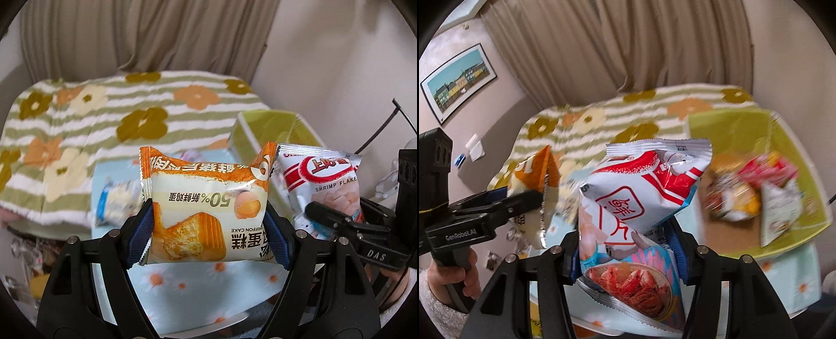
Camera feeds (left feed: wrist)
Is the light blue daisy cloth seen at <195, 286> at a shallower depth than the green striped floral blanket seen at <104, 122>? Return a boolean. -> true
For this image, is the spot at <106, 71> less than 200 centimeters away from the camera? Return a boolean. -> true
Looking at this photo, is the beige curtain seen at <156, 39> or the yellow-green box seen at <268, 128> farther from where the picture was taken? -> the beige curtain
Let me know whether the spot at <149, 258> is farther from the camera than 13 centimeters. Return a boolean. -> false
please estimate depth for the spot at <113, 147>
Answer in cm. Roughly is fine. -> 59 centimeters
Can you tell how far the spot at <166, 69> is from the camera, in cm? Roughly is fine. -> 124 centimeters
